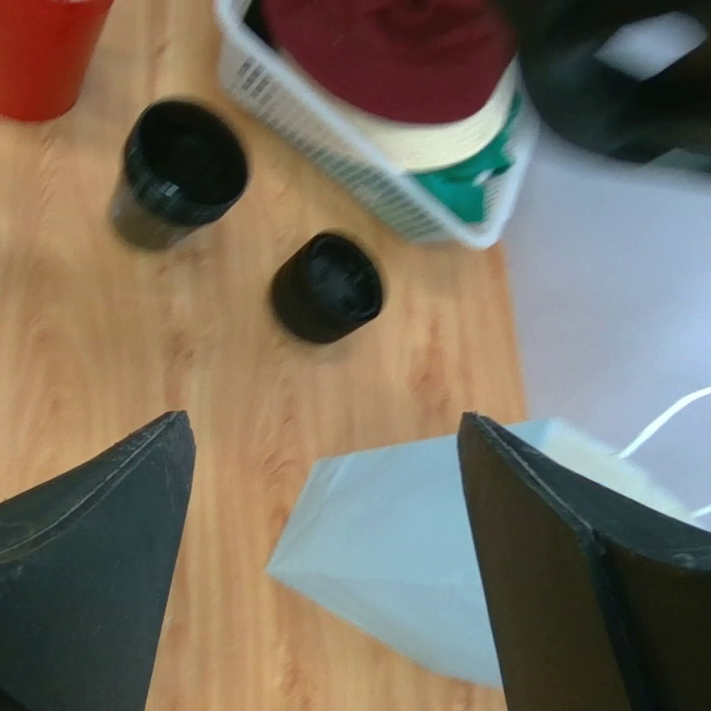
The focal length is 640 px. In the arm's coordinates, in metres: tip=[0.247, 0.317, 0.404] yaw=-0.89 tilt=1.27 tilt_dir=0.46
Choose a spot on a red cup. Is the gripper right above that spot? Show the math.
Red cup: at (25, 52)
Spot straight below the gripper: (23, 518)
Gap right in the image ≈ -0.060 m
Gap up in the image ≈ 0.311 m
Image right, in the arm's axes = (cos(yaw), sin(yaw)) = (cos(-0.89), sin(-0.89)) = (0.629, -0.777)
Image up, in the arm's axes = (-sin(yaw), cos(yaw)) = (0.777, 0.629)
Move = gap right * image right + gap up * image up = -0.060 * (0.629, -0.777) + 0.311 * (0.777, 0.629) = (0.204, 0.242) m
Goal = tip + move = (0.247, 0.317) + (0.204, 0.242) = (0.451, 0.559) m
Length of the move = sqrt(0.204^2 + 0.242^2) = 0.317 m
Lined up (within 0.02 m)? 0.317 >= 0.02, so no
